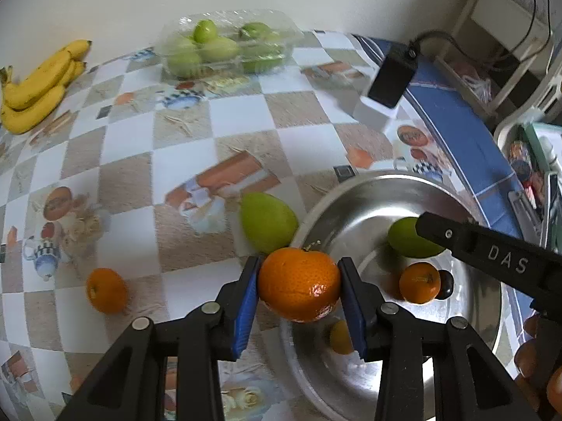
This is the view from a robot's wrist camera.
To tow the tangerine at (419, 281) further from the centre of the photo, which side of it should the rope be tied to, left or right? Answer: right
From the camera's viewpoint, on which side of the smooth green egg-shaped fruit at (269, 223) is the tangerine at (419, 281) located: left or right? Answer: right
